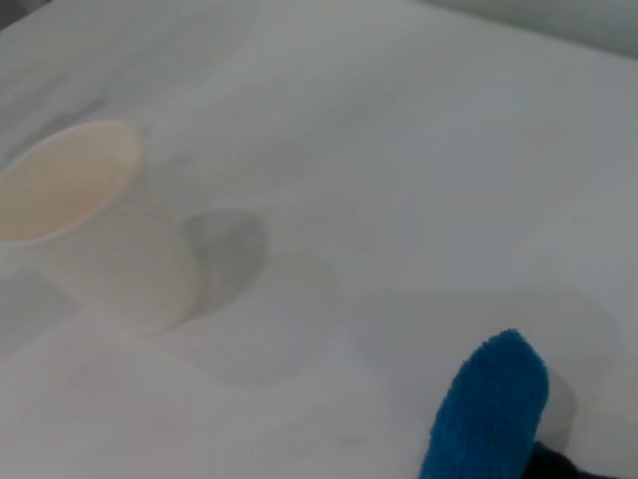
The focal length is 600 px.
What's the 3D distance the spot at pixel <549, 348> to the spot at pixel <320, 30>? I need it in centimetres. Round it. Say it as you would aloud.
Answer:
thirty-one centimetres
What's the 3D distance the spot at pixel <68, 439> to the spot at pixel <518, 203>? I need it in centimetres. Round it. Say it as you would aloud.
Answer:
twenty-four centimetres
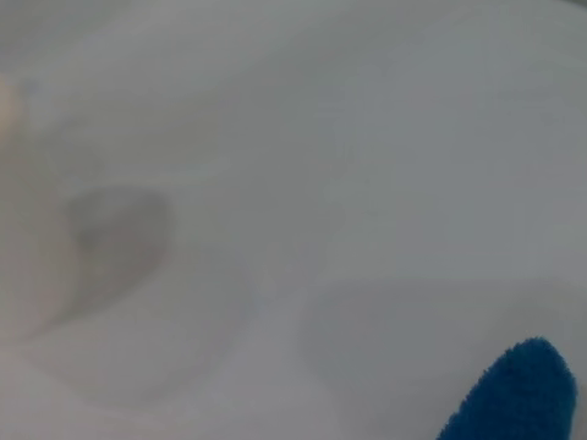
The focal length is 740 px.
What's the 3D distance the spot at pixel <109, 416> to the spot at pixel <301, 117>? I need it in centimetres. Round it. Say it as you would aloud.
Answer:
seventeen centimetres
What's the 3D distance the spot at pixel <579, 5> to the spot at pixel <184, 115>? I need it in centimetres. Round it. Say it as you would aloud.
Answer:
twenty-one centimetres
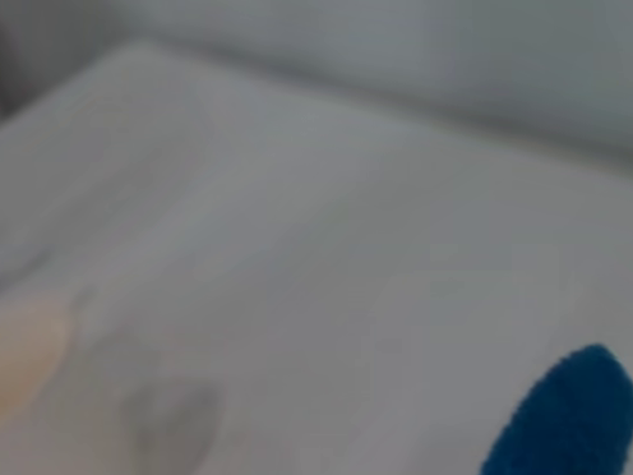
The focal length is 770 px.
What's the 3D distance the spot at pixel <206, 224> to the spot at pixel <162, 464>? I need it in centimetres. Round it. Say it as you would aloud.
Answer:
seventeen centimetres
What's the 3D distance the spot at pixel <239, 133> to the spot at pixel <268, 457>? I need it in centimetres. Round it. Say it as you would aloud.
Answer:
twenty-seven centimetres
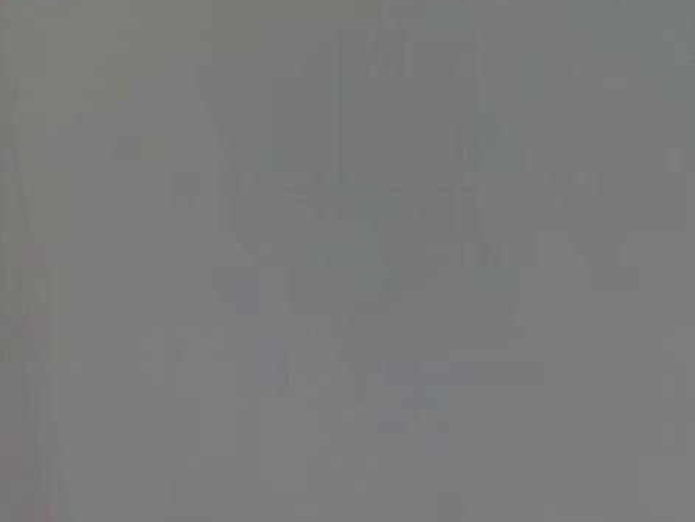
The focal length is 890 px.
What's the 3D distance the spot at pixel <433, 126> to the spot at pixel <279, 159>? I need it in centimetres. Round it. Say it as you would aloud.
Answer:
five centimetres
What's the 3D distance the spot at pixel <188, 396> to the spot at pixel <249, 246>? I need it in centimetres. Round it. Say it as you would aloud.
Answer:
five centimetres
